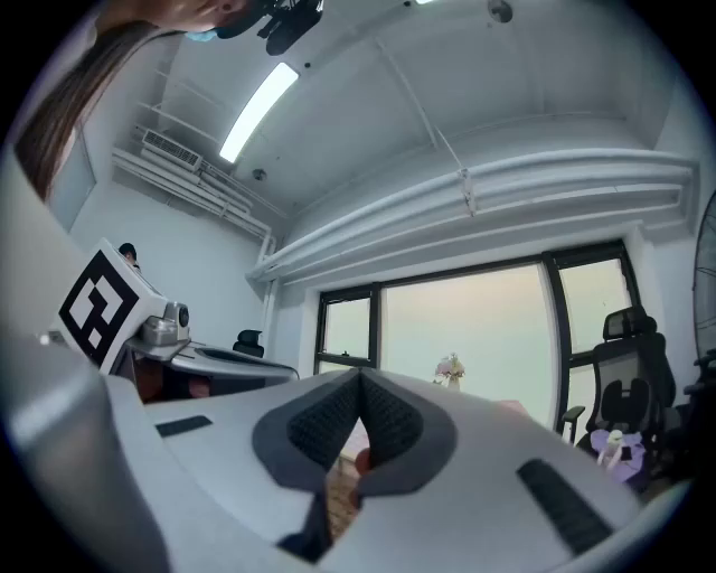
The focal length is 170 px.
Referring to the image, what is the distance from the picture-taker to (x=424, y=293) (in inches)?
64.74

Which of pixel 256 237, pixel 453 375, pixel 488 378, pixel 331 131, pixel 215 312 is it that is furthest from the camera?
pixel 256 237

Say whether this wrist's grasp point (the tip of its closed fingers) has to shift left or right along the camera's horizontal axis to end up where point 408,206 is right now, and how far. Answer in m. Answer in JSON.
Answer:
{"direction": "right", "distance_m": 0.326}

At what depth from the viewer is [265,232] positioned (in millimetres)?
2564

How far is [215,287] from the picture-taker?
2047 mm

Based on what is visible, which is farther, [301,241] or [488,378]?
[301,241]

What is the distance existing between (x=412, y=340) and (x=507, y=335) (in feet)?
2.817

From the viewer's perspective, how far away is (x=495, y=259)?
1203 millimetres

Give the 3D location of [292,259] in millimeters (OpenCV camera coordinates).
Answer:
(-849, -332, 2003)

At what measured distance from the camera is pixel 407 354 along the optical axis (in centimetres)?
157.9

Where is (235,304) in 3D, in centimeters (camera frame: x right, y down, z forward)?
(-194.1, 29.8, 226.1)

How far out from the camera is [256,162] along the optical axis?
1928mm

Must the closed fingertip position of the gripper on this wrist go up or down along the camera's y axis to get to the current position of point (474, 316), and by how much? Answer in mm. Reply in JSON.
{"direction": "down", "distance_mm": 213}

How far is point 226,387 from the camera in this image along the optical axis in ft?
0.269

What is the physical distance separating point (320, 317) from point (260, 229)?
1797 millimetres

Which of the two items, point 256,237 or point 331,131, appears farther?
point 256,237

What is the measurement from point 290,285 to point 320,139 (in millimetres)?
2128

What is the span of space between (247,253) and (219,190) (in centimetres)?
111.6

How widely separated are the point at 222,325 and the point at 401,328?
8.135 feet

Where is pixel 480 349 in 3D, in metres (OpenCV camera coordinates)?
(1.006, 0.538, 1.198)

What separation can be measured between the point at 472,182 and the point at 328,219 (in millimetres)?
1873

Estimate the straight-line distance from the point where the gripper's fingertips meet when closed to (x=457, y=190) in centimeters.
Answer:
116.0

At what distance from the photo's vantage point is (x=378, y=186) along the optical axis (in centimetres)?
185.6

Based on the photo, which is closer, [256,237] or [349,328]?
[349,328]

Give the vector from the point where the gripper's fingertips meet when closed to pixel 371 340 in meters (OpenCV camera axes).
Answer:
(0.126, 0.534, 1.642)

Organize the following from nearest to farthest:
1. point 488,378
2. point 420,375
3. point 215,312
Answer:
1. point 488,378
2. point 420,375
3. point 215,312

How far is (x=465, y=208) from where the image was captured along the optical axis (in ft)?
3.280
